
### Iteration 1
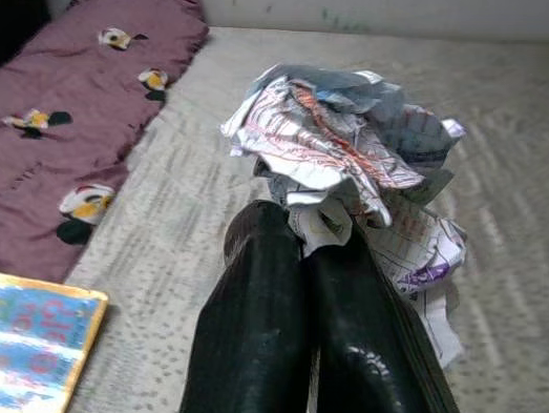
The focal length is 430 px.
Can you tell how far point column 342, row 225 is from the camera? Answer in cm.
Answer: 7.3
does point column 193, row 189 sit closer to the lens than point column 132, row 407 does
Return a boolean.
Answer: False
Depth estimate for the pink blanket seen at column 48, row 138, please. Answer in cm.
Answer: 82.6

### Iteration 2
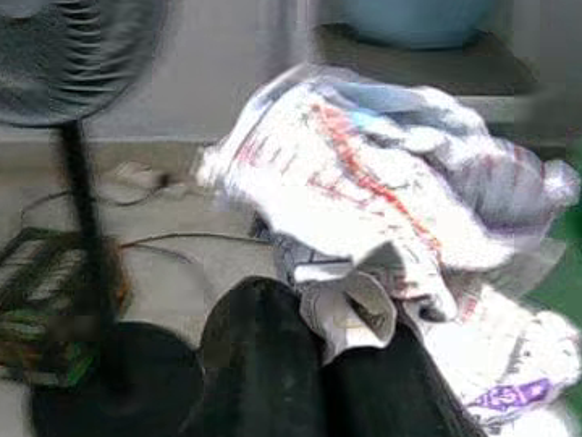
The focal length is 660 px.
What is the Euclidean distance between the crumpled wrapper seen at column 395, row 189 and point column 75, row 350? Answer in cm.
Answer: 98.2
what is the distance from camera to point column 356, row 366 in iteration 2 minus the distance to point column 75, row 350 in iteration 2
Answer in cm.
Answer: -91.6
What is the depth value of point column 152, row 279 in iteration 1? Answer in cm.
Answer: 59.4
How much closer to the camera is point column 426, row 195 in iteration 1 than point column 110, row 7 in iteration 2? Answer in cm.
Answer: 46.7
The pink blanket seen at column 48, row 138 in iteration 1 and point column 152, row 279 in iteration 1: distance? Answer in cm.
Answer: 43.4
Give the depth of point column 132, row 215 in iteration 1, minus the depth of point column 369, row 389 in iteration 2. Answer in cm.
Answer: 62.4
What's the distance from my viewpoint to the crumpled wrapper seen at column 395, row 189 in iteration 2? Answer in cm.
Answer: 8.9
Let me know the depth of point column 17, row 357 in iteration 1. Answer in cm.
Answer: 47.9
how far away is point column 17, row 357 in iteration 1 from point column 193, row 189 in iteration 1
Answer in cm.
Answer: 36.4
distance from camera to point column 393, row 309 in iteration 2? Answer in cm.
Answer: 7.4
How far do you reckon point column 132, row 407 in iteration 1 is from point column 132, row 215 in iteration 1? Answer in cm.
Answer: 31.2
